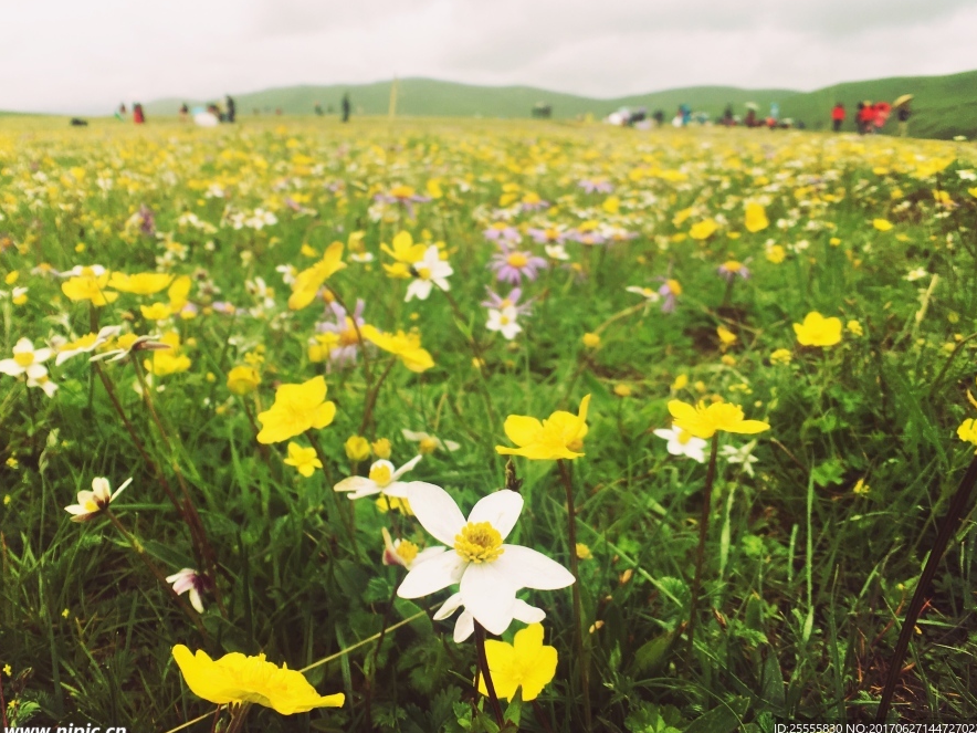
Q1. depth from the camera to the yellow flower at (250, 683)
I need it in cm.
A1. 13.9 centimeters

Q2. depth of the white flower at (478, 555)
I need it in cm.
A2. 15.6 centimeters

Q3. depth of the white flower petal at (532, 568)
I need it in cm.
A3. 15.5 centimeters

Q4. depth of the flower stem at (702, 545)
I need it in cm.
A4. 18.8 centimeters

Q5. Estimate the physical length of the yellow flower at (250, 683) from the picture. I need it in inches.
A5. 1.4 inches

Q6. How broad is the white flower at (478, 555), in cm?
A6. 3.9 centimeters

